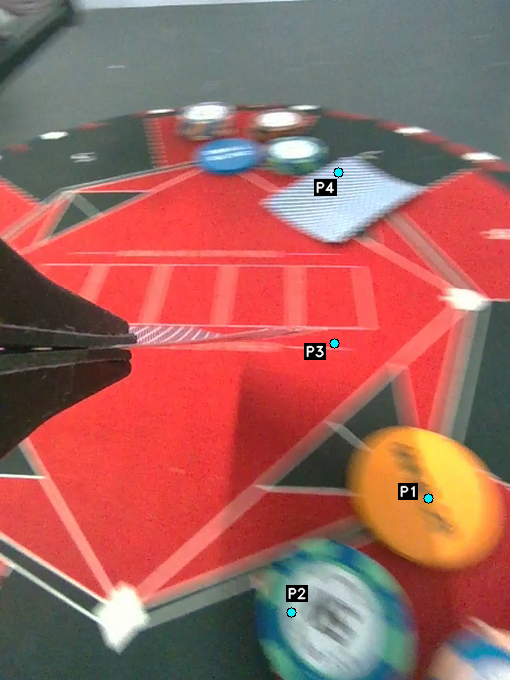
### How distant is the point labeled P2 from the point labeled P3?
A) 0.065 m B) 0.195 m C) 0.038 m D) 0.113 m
D

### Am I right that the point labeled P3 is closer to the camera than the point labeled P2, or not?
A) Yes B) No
B

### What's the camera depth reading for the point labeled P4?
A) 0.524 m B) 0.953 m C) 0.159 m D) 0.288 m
D

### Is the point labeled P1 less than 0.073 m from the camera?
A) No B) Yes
A

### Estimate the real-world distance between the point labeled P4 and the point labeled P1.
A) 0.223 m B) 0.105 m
A

